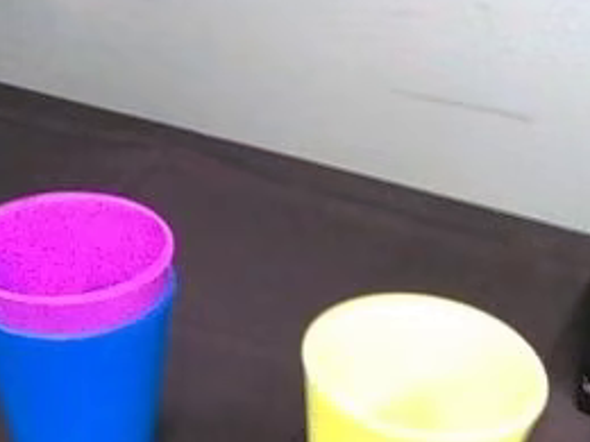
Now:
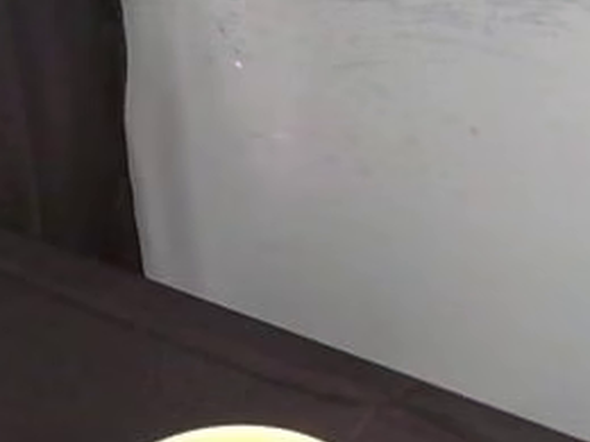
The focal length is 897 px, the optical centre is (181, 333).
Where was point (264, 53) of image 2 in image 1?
out of view
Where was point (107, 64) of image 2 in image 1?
out of view
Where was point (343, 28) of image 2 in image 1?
out of view
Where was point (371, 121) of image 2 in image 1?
out of view
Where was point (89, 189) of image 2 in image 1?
out of view
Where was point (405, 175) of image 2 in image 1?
out of view
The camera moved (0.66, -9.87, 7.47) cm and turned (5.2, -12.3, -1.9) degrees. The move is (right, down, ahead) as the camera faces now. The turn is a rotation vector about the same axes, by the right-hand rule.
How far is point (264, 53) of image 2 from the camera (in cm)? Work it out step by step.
In image 1: out of view, so can't triangulate
Depth: about 80.8 cm
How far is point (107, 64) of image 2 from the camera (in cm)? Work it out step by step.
In image 1: out of view, so can't triangulate
Depth: about 81.6 cm
